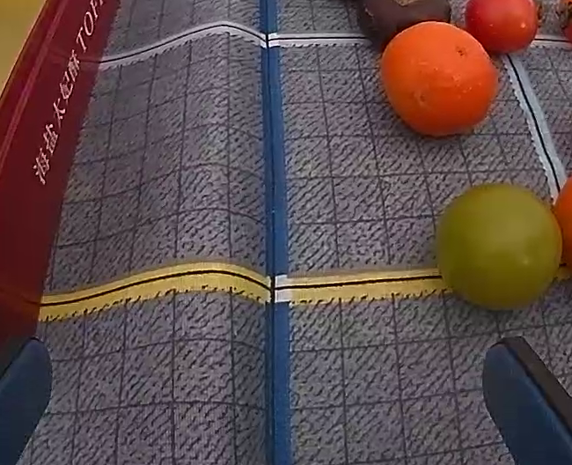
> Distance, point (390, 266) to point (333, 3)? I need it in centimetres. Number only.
13.0
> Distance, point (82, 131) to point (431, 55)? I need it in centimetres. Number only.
13.2
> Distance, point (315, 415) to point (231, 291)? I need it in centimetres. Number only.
4.2
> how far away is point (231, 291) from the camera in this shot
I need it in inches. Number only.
5.9
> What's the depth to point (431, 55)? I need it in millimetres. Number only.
167
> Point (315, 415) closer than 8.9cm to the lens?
Nope.
